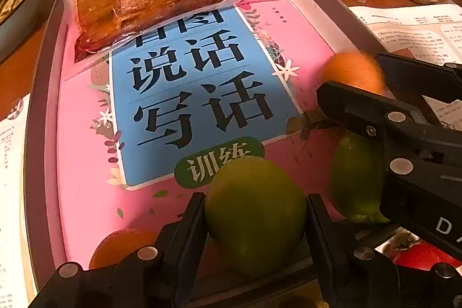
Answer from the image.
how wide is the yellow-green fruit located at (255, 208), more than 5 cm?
no

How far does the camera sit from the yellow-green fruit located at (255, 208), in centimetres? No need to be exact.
10 cm

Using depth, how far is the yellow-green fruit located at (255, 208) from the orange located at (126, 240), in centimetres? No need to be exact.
5 cm

